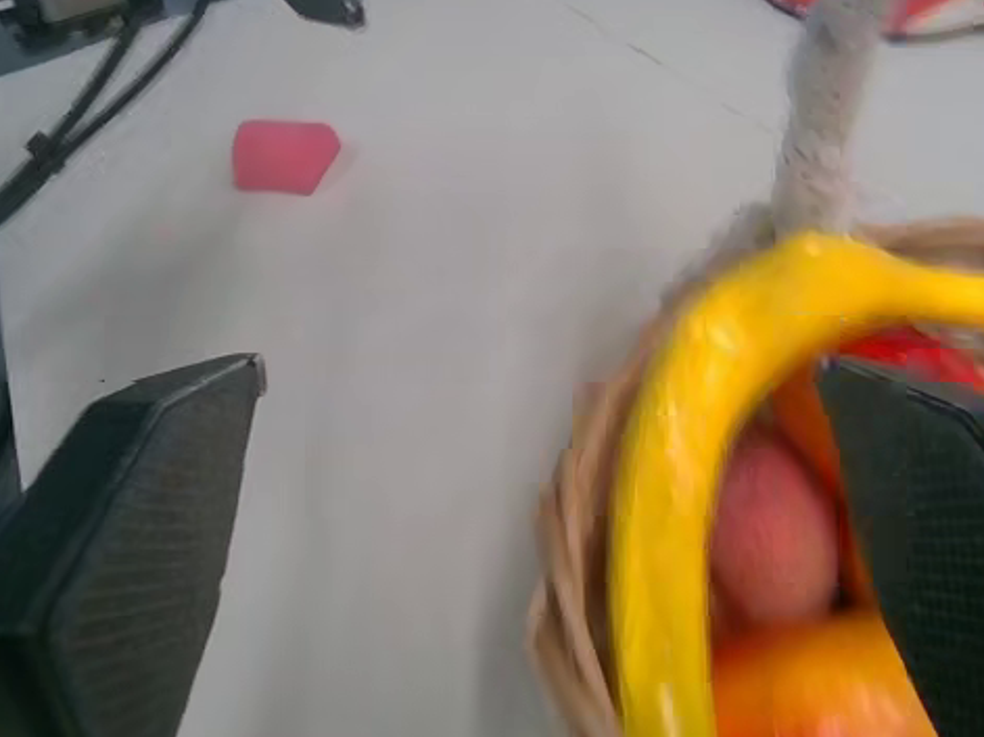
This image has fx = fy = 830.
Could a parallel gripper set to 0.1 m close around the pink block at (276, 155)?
yep
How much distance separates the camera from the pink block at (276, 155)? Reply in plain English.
Depth: 0.450 m.
